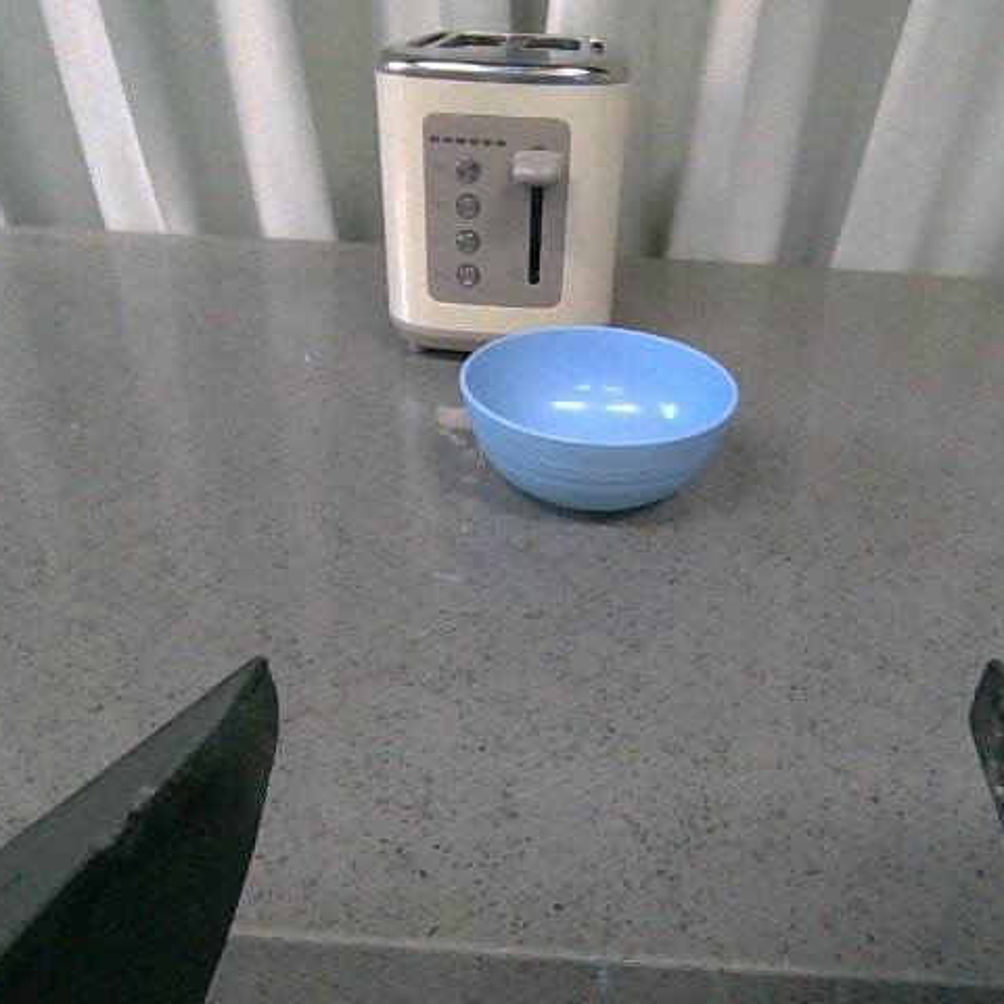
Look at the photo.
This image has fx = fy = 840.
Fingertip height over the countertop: 14.4 cm
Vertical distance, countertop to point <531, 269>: 7.0 cm
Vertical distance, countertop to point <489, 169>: 12.7 cm
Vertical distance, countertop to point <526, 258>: 7.7 cm
